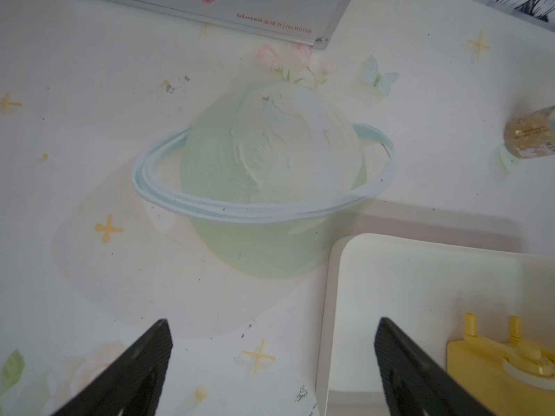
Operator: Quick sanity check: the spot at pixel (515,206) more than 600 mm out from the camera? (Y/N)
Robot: N
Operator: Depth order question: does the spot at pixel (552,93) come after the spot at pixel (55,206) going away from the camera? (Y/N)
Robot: Y
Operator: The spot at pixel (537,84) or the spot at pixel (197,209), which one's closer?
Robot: the spot at pixel (197,209)
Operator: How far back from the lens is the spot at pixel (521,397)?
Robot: 200 mm
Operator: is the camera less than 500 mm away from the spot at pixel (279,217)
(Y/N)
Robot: Y
